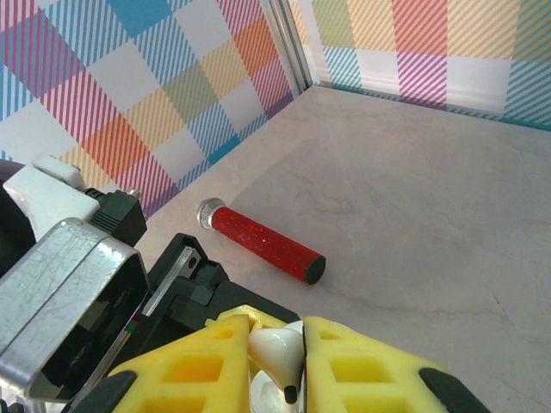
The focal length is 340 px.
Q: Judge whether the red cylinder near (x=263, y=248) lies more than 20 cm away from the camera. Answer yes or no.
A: Yes.
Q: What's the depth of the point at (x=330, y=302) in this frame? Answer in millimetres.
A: 389 mm.
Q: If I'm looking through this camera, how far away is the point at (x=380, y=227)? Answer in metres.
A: 0.43 m.
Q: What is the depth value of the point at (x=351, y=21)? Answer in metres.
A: 0.59 m.
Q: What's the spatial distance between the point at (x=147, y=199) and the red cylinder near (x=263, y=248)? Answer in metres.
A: 0.35 m.
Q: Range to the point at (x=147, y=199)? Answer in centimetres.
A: 68 cm.
